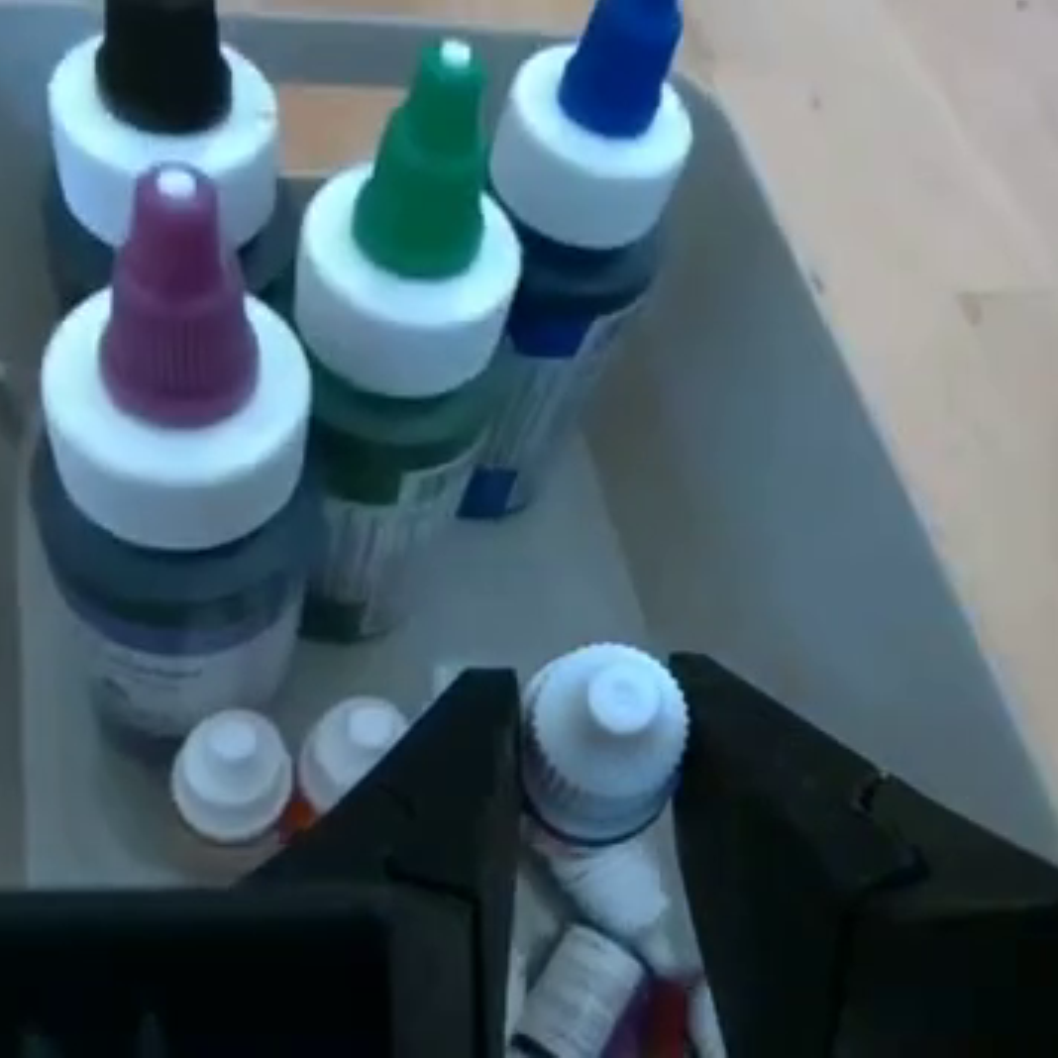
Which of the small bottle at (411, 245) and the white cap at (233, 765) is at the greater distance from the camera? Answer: the white cap
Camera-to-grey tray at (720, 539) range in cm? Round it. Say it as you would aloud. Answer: eighteen centimetres
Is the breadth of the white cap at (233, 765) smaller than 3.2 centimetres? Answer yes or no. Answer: yes
